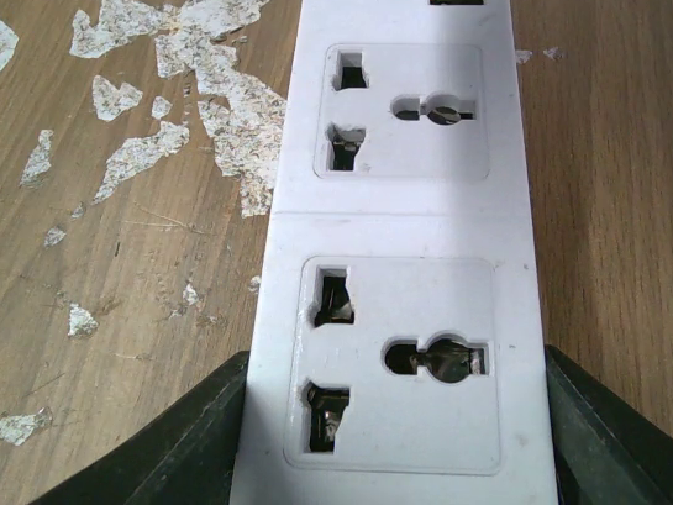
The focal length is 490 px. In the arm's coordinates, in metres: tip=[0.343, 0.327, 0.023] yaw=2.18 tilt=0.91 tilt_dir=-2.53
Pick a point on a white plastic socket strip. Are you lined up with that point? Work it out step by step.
White plastic socket strip: pixel (397, 382)
Spot straight below the gripper: (394, 376)
Gap right in the image: about 0.000 m
Gap up in the image: about -0.003 m
Image right, in the arm's axes = (cos(yaw), sin(yaw)) = (cos(2.18), sin(2.18)) = (-0.572, 0.820)
Image up, in the arm's axes = (-sin(yaw), cos(yaw)) = (-0.820, -0.572)
Move = gap right * image right + gap up * image up = 0.000 * (-0.572, 0.820) + (-0.003) * (-0.820, -0.572) = (0.002, 0.002) m
Target = tip + move = (0.343, 0.327) + (0.002, 0.002) = (0.345, 0.329) m
Distance to move = sqrt(0.002^2 + 0.002^2) = 0.003 m
Lined up (within 0.02 m)? 0.003 < 0.02, so yes
